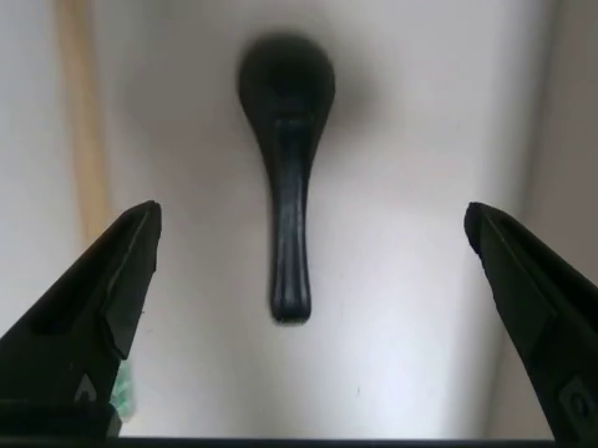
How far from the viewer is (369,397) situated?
254mm

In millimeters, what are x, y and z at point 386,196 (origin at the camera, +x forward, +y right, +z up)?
(229, 49, 16)

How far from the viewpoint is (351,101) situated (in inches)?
8.36

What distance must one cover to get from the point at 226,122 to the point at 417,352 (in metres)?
0.176

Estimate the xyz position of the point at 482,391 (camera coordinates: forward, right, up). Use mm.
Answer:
(254, 113, -103)

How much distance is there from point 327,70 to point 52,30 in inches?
5.33

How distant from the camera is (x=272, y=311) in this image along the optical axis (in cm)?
23.5

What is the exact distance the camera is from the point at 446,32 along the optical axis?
202 millimetres

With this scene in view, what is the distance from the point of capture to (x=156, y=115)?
0.684 feet

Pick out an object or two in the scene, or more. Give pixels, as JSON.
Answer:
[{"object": "black spoon", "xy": [288, 187]}]

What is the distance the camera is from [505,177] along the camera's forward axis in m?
0.226

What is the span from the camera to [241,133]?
21.4 centimetres

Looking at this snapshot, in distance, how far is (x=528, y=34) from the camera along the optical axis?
0.204m

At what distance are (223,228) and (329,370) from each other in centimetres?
10.8

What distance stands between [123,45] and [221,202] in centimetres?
9.2
